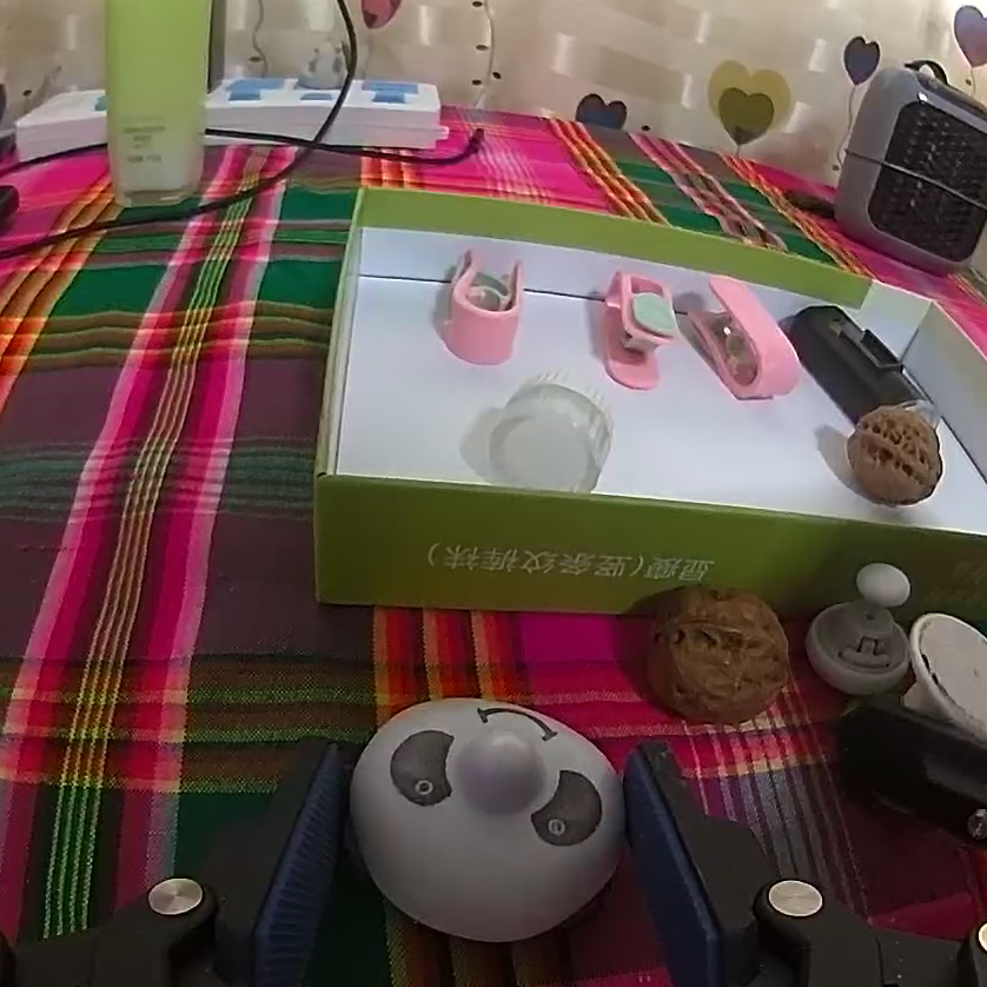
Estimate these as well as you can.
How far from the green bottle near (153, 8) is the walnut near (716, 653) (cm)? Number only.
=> 30.8
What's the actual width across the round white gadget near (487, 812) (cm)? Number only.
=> 4.4
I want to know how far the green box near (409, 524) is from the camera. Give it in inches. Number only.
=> 5.1
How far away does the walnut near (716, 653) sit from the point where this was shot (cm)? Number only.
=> 13.2
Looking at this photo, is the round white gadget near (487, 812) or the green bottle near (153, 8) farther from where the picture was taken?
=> green bottle
